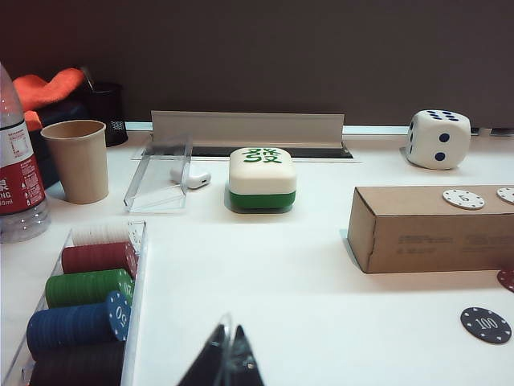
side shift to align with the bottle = Left 24.7 cm.
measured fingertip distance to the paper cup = 41.3 cm.
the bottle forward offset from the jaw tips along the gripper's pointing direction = 26.6 cm.
